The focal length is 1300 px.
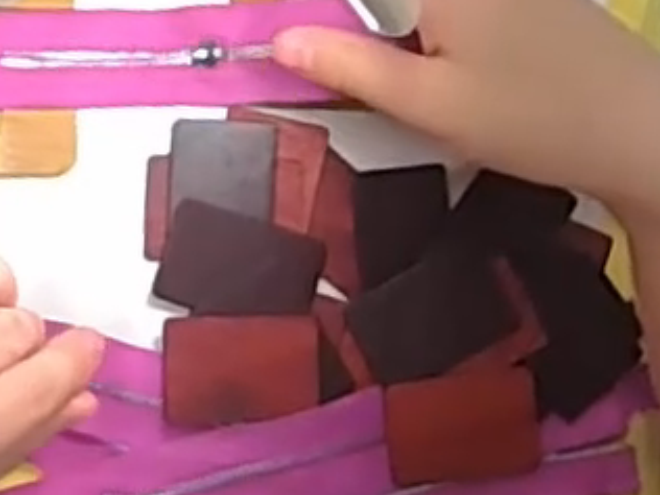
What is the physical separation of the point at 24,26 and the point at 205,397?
0.134m

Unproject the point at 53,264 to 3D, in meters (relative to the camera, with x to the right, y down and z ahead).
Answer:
(-0.090, 0.005, 0.416)

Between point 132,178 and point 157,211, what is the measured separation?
0.014 meters

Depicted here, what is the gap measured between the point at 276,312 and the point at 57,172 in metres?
0.085

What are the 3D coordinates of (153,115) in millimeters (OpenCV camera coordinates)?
(-59, -43, 427)

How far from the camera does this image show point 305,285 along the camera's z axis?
433 millimetres

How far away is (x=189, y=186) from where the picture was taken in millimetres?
428

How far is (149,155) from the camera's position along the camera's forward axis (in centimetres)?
42.5

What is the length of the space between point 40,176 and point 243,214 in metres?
0.068

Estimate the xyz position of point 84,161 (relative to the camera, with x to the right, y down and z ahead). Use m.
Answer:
(-0.080, -0.028, 0.419)

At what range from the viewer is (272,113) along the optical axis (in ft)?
1.440

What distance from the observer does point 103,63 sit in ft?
1.386

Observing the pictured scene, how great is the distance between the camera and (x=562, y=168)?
0.379 m

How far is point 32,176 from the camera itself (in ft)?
1.357

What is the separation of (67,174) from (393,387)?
5.09 inches

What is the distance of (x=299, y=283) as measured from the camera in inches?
16.99

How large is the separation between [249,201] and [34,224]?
71 mm

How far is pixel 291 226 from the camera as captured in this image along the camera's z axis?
0.434 m
